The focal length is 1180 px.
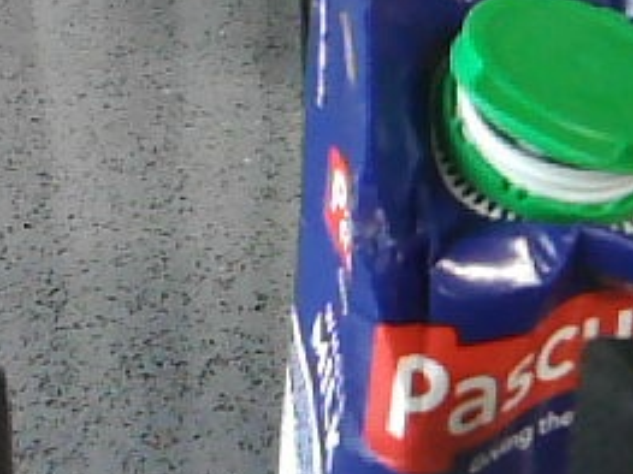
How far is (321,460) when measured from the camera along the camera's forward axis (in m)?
0.159

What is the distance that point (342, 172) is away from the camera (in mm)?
143

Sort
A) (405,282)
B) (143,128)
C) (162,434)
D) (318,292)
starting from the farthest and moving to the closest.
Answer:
(143,128) → (162,434) → (318,292) → (405,282)

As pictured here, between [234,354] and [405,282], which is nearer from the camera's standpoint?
[405,282]

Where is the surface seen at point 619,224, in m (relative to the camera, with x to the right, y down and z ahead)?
(0.035, -0.001, 0.138)

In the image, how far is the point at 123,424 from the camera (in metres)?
0.348

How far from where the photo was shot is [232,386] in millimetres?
359

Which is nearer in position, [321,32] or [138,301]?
[321,32]

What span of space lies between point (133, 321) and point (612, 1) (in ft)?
0.809

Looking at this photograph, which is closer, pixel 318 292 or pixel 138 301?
pixel 318 292

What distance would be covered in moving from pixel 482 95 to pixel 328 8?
0.035 metres

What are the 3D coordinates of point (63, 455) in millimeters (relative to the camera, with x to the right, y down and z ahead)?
(-71, 61, 340)

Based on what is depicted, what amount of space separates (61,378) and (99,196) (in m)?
0.086

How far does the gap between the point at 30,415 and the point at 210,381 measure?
0.053 meters

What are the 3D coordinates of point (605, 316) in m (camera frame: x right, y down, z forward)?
(0.034, 0.009, 0.141)

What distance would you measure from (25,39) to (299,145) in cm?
14.1

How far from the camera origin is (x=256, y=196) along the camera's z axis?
16.79 inches

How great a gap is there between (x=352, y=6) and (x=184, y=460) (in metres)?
0.216

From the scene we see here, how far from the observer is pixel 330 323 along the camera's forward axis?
147 mm

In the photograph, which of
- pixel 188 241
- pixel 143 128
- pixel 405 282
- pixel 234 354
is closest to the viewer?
pixel 405 282

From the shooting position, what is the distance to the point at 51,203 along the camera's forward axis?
0.422m

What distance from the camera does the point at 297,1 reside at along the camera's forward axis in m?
0.534

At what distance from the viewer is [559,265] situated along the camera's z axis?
13.3 cm
